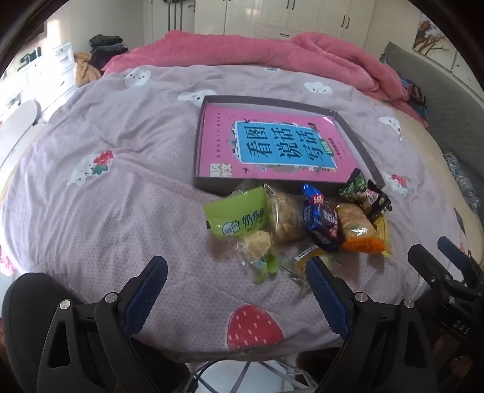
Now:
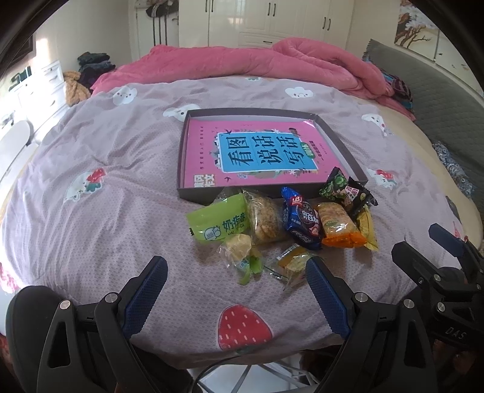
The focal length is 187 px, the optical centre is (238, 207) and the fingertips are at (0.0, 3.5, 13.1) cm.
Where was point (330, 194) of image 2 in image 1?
[350, 195]
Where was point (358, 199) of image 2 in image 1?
[377, 204]
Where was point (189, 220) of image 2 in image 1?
[206, 213]
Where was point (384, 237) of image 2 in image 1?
[396, 243]
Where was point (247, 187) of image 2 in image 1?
[266, 181]
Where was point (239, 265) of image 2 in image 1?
[256, 264]
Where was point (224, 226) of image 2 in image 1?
[243, 221]
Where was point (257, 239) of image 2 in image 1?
[277, 237]
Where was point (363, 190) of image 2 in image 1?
[382, 195]
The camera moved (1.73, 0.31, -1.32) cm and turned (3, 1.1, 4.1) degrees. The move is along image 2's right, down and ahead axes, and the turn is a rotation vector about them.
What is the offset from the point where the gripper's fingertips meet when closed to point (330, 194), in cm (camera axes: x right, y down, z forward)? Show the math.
Match in image 1: (350, 195)
Lens distortion: too large to triangulate
Depth by eye ≈ 23.6 cm
Right of the camera ≈ 12.8 cm
Down from the camera ≈ -1.7 cm
From the fingertips = (right, down, depth) - fingertips = (12.8, -1.7, 23.6) - (0.0, 3.5, 13.1) = (12.8, -5.2, 10.5) cm
Is that point where the fingertips would close? no
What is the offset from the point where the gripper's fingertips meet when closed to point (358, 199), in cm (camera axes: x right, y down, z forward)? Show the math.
Match in image 1: (377, 204)
Lens distortion: too large to triangulate
Depth by eye ≈ 21.5 cm
Right of the camera ≈ 16.3 cm
Down from the camera ≈ -1.0 cm
From the fingertips = (right, down, depth) - fingertips = (16.3, -1.0, 21.5) - (0.0, 3.5, 13.1) = (16.3, -4.5, 8.4) cm
Is that point where the fingertips would close? no
